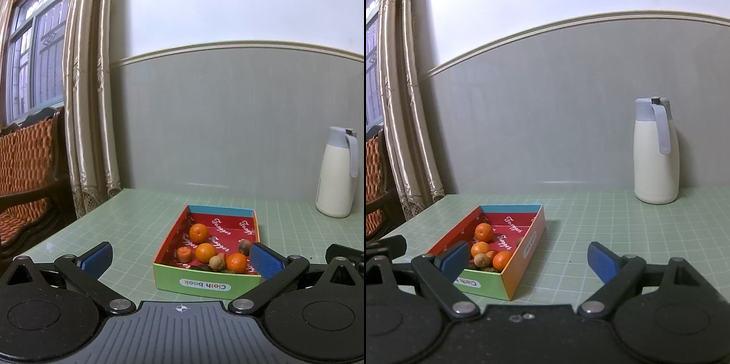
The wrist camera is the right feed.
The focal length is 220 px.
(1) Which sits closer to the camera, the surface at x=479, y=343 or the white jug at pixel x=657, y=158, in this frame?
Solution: surface at x=479, y=343
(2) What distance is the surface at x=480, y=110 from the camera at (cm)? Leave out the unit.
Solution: 74.5
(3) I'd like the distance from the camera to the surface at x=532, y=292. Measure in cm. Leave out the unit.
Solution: 30.8
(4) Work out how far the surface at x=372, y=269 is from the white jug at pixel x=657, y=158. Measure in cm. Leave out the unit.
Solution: 53.9
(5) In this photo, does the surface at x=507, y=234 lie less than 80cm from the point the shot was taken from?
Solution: yes
